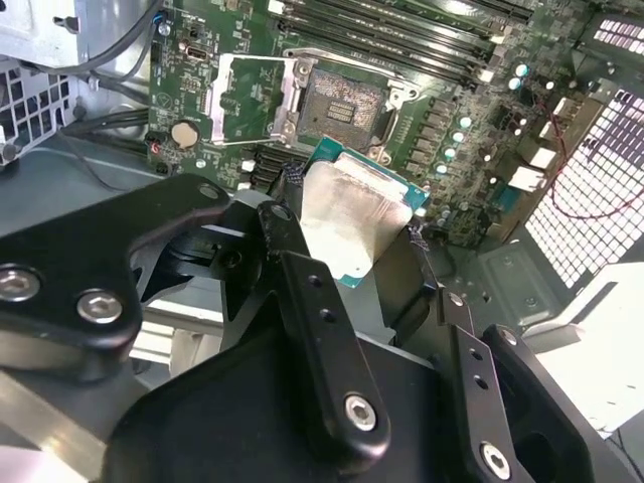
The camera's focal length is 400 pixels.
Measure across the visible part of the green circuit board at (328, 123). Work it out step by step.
Actual span ≈ 29.7 cm
Edge pixels: (150, 123), (533, 123)
Span in the image = 533 − 150 = 383 px
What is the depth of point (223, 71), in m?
0.24
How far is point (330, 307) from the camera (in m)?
0.08
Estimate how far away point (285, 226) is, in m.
0.10
